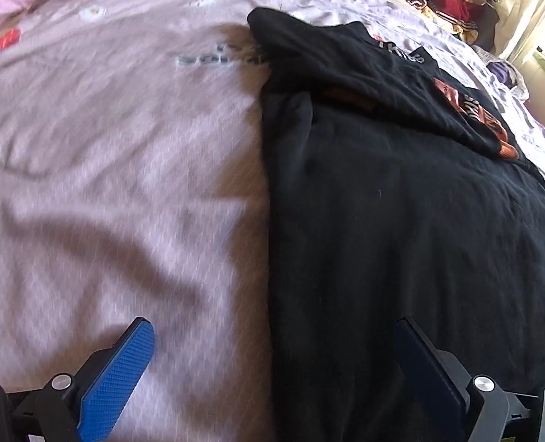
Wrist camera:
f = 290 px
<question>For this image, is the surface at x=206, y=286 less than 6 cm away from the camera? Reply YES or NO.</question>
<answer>NO.</answer>
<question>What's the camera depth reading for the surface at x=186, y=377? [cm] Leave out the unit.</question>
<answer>10.4</answer>
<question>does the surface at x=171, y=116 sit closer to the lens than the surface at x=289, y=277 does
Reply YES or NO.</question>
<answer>NO.</answer>
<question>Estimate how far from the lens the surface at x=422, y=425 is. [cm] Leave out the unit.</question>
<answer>10.9</answer>
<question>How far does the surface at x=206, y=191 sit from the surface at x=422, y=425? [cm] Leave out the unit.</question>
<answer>17.0</answer>
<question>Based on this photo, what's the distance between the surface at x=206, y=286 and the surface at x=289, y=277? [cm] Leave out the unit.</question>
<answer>3.6</answer>
